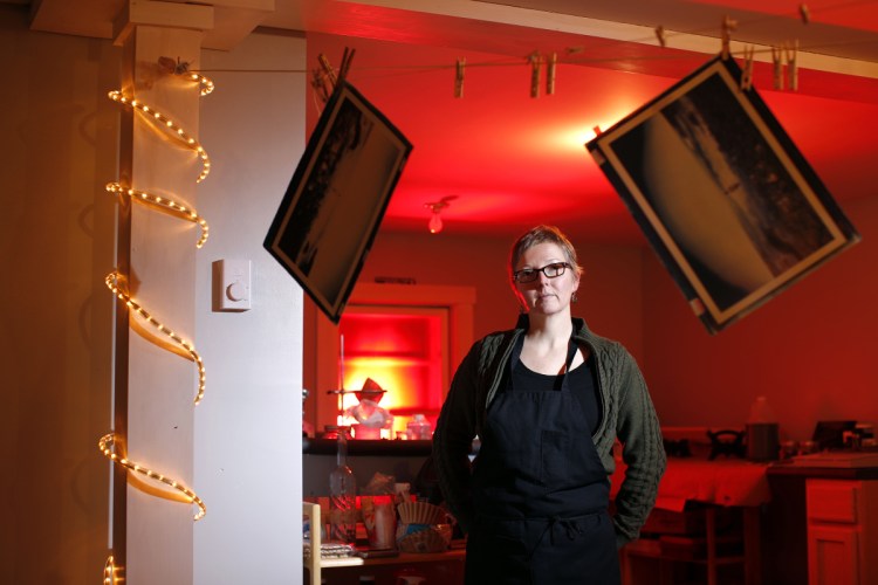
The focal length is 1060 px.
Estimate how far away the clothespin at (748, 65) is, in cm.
174.8
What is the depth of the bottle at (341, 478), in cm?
340.8
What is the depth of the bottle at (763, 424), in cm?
608.2
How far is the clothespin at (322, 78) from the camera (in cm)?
224.6
